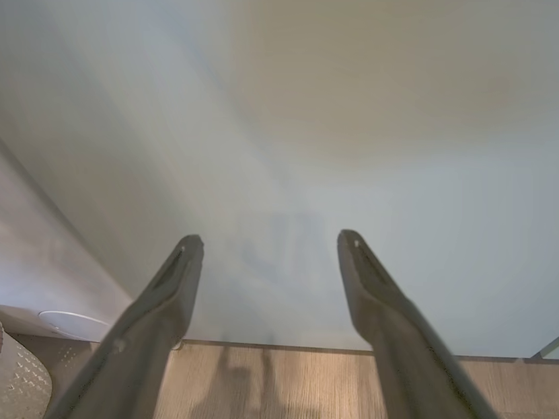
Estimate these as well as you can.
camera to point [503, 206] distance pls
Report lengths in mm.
185 mm
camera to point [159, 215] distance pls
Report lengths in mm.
218 mm
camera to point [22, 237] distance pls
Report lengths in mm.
259 mm
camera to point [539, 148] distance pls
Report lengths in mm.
154 mm
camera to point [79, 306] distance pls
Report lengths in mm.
361 mm
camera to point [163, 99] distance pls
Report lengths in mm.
149 mm
